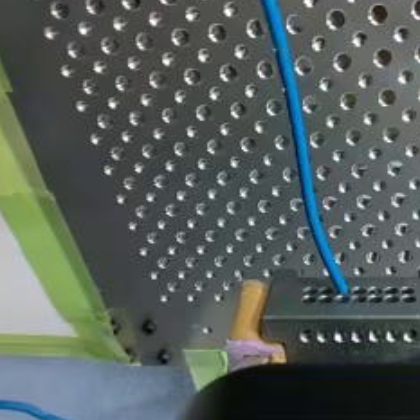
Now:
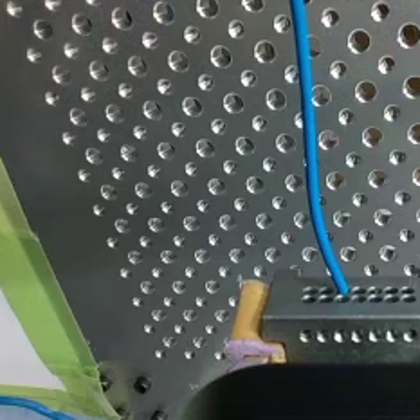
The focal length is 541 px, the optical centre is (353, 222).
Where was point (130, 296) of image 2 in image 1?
[138, 246]
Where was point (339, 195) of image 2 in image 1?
[321, 152]
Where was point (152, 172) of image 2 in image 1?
[157, 135]
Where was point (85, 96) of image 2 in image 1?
[98, 69]
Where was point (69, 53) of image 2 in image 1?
[83, 30]
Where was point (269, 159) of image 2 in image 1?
[260, 122]
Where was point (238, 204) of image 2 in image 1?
[234, 162]
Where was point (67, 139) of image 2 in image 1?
[81, 107]
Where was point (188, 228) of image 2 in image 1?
[189, 184]
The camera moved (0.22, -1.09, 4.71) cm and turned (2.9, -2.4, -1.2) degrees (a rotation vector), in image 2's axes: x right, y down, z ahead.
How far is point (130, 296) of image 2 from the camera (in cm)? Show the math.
Same point in image 1: (138, 246)
Lens distortion: small
With the camera's turn undone = (138, 246) rotated by (-2.9, 2.4, 1.2) degrees = (162, 269)
Disparity in x = 162 − 130 = 32 px
Pixels from centre = 162 − 353 = -191 px
Depth = (focal length × move right − pixels from centre × move ahead) / disparity = (541 × 0.22 − (-191) × 4.71) / 32 = (119.02 − (-899.61)) / 32 = 1018.63 / 32 = 31.8 cm
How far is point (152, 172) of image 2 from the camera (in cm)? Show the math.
Same point in image 1: (157, 135)
Lens distortion: small
With the camera's turn undone = (157, 135) rotated by (-2.9, 2.4, 1.2) degrees = (185, 160)
Disparity in x = 185 − 152 = 33 px
Pixels from centre = 185 − 353 = -168 px
Depth = (focal length × move right − pixels from centre × move ahead) / disparity = (541 × 0.22 − (-168) × 4.71) / 33 = (119.02 − (-791.28)) / 33 = 910.3 / 33 = 27.6 cm
